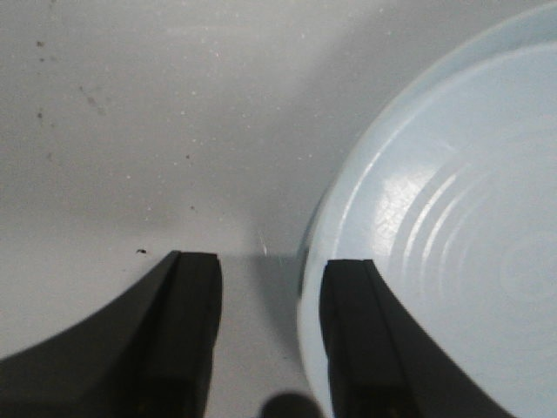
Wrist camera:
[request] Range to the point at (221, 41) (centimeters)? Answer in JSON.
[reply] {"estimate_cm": 13.1}
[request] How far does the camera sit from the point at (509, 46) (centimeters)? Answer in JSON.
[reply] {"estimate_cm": 13.6}
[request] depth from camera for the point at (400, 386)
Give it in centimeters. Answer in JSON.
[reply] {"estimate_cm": 7.1}
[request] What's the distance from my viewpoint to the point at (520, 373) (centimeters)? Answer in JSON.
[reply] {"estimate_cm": 17.2}
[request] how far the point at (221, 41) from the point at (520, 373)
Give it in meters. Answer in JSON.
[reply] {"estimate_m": 0.169}
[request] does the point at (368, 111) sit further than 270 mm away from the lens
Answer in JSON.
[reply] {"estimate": false}
